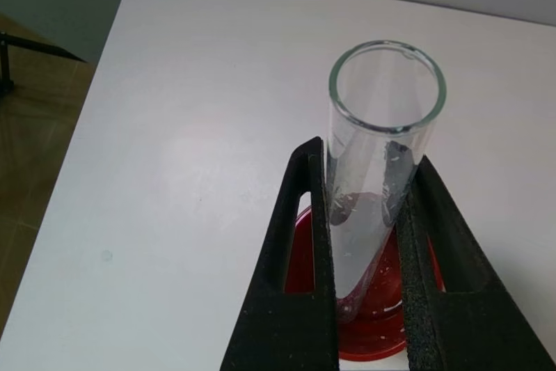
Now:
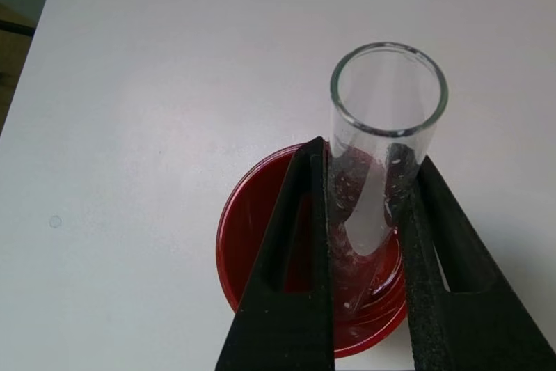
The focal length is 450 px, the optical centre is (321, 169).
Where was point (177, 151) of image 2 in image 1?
[216, 199]
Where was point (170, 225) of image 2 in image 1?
[209, 263]
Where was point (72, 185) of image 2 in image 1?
[122, 224]
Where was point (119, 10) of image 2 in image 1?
[166, 71]
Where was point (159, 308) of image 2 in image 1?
[198, 335]
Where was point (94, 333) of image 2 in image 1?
[141, 355]
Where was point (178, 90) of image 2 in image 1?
[218, 145]
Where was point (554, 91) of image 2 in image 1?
[539, 163]
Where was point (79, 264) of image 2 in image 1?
[128, 295]
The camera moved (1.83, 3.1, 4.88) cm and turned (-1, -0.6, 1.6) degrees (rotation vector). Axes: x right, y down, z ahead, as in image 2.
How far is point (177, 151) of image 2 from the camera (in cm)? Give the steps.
In image 1: (216, 199)
Lens distortion: small
Without the rotation = (216, 199) rotated by (1, 0.6, -1.6) degrees = (222, 194)
Parallax in x = 222 - 177 = 45 px
Pixels from centre = 222 - 321 = -99 px
Depth = (focal length * move right - pixels from centre * move ahead) / parallax = (450 * 1.83 - (-99) * 4.88) / 45 = (823.5 - (-483.12)) / 45 = 1306.62 / 45 = 29.0 cm
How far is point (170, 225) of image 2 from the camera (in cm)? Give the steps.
In image 1: (209, 263)
Lens distortion: small
Without the rotation = (209, 263) rotated by (1, 0.6, -1.6) degrees = (217, 258)
Parallax in x = 217 - 170 = 47 px
Pixels from centre = 217 - 321 = -104 px
Depth = (focal length * move right - pixels from centre * move ahead) / parallax = (450 * 1.83 - (-104) * 4.88) / 47 = (823.5 - (-507.52)) / 47 = 1331.02 / 47 = 28.3 cm
